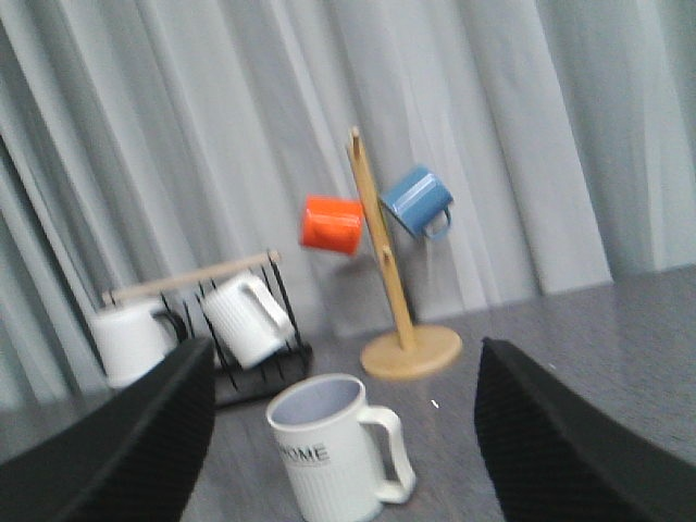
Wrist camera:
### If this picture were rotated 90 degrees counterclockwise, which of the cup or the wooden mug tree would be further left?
The wooden mug tree

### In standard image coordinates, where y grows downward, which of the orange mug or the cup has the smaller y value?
The orange mug

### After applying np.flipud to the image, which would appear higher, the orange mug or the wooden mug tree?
The wooden mug tree

